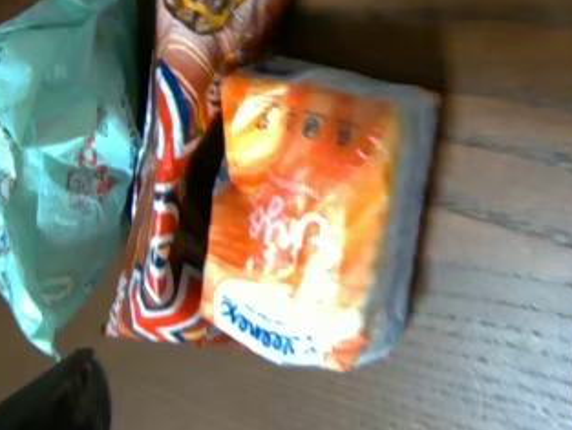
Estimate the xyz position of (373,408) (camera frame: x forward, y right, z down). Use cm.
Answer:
(18.1, 2.7, 5.8)

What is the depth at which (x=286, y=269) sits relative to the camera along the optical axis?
0.458ft

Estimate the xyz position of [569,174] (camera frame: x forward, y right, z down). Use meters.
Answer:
(0.127, 0.063, -0.009)

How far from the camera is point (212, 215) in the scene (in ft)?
0.495

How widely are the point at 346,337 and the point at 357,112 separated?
5.2 cm

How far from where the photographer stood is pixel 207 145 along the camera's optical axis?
0.498ft

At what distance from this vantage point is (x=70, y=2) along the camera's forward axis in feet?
0.522

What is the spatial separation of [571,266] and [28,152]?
0.145 metres

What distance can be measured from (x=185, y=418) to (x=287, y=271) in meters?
0.127

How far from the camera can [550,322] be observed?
0.458 feet

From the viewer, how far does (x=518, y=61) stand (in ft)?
0.417

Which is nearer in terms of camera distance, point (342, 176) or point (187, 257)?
point (342, 176)

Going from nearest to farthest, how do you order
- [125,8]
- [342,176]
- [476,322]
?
[342,176] < [476,322] < [125,8]

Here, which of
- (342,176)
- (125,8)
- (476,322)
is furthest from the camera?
(125,8)

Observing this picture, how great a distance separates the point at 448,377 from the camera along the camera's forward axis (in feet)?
0.529

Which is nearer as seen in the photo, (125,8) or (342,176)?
(342,176)

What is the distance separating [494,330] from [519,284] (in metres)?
0.015

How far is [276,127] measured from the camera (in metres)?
0.135

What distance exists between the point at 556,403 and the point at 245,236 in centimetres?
8.6

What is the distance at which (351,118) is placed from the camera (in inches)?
4.98

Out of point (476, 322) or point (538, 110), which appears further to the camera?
point (476, 322)

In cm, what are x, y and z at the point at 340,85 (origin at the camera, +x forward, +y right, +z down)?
(13.3, 1.3, -3.0)

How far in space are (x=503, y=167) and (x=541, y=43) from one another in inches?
1.16
